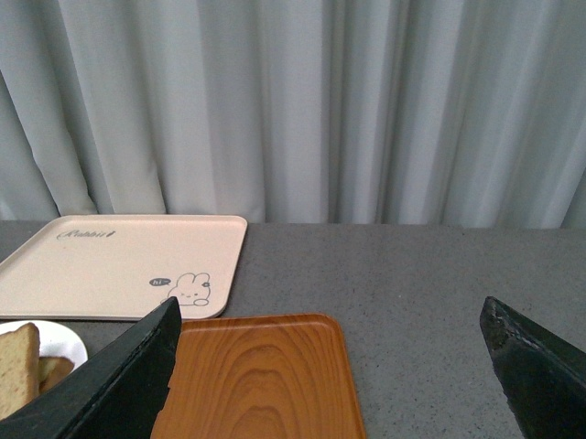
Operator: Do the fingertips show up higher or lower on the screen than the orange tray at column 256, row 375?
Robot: higher
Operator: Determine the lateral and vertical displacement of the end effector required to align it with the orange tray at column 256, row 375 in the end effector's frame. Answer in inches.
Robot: left by 2.0 inches / down by 11.1 inches
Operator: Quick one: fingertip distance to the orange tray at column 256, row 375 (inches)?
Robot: 13.5 inches
